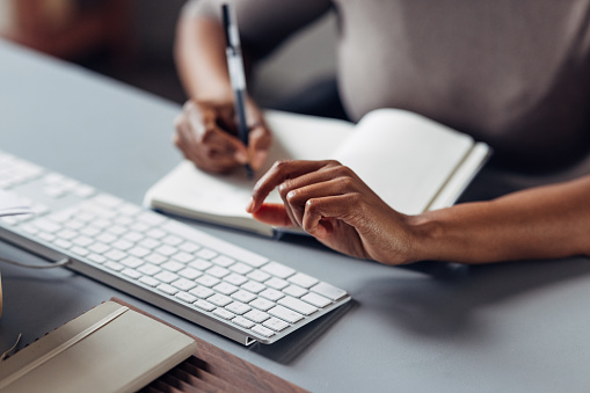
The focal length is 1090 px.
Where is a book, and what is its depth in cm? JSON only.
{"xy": [359, 146], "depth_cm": 86.5}
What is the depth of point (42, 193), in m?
0.85
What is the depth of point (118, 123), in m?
0.98
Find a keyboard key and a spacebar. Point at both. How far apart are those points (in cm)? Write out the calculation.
Keyboard key: at (297, 305), depth ≈ 72.4 cm
Spacebar: at (215, 244), depth ≈ 78.8 cm
Offset across the image ≈ 7.1 cm
Depth offset = 78.8 - 72.4 = 6.4 cm
Distance = √(offset across the image² + depth offset²) = √(7.1² + 6.4²) = 9.6 cm
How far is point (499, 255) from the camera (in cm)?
78.9
